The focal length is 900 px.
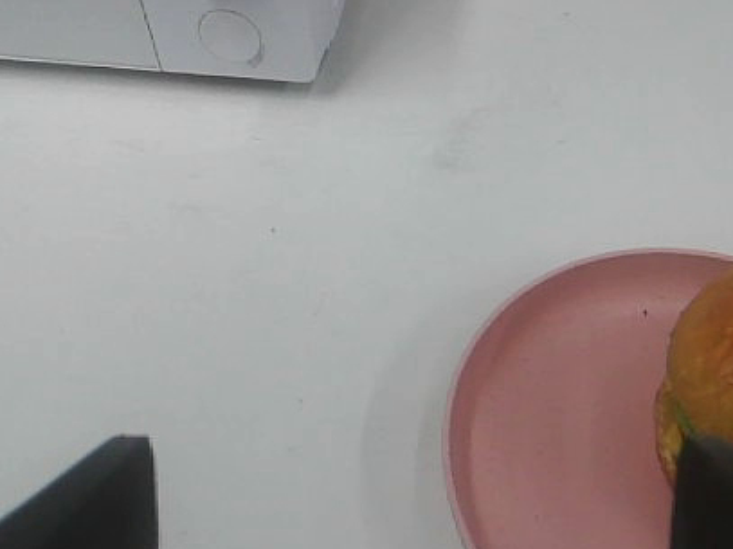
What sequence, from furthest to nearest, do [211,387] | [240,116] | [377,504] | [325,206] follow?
[240,116] → [325,206] → [211,387] → [377,504]

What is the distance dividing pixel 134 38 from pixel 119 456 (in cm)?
45.4

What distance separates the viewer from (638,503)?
36.4 centimetres

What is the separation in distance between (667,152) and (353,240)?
18.7 centimetres

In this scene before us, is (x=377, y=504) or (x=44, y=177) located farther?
(x=44, y=177)

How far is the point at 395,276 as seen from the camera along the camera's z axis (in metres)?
0.45

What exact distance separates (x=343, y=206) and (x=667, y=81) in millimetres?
218

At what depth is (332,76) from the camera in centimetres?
55.4

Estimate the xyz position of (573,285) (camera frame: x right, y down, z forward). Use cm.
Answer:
(9.7, 0.5, 41.6)

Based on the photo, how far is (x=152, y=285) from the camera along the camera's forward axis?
459 millimetres

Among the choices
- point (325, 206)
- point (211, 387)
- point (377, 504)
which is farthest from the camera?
point (325, 206)

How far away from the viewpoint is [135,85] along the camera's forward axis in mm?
557

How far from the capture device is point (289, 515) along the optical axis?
0.38 m

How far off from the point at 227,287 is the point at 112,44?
0.17 m

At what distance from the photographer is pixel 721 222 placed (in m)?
0.47

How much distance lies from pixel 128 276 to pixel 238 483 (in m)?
0.13

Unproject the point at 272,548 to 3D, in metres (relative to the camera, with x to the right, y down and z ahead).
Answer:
(-0.038, 0.111, 0.369)

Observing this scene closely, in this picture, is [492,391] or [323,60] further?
[323,60]

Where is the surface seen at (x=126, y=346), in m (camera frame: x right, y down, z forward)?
(-0.113, 0.034, 0.436)

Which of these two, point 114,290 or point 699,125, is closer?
point 114,290

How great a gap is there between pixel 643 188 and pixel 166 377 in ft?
0.88

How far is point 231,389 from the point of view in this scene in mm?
418

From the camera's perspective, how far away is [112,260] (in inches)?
18.52
